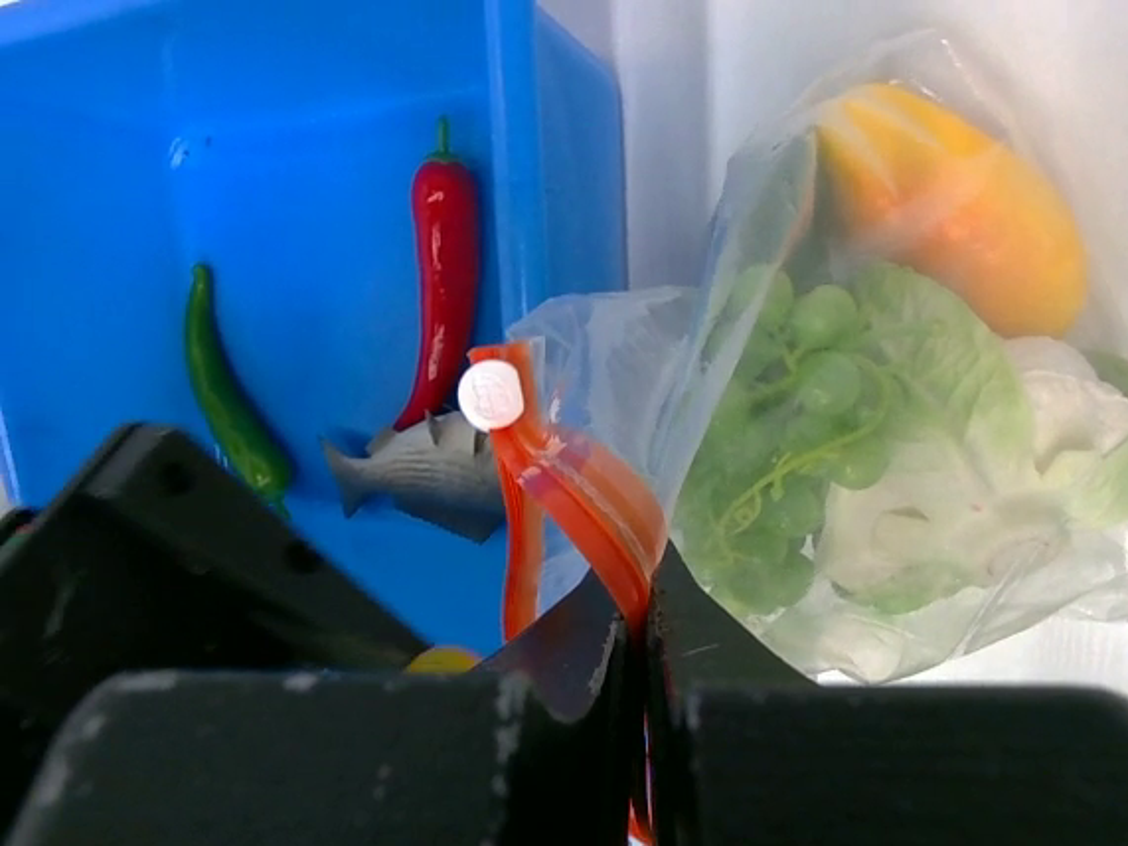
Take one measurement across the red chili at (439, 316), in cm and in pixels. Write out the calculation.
Physical size ~ 13.5 cm
Edge pixels: (432, 412), (451, 152)
Size in pixels = sqrt((451 - 432)**2 + (412 - 152)**2) = 261 px
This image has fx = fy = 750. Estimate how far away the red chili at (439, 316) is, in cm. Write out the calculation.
Depth = focal length * physical size / size in pixels = 750 * 13.5 / 261 = 38.8 cm
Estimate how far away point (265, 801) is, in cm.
3.5
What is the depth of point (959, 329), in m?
0.283
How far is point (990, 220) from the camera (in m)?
0.286
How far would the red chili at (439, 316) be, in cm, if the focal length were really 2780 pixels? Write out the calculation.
Depth = focal length * physical size / size in pixels = 2780 * 13.5 / 261 = 143.8 cm
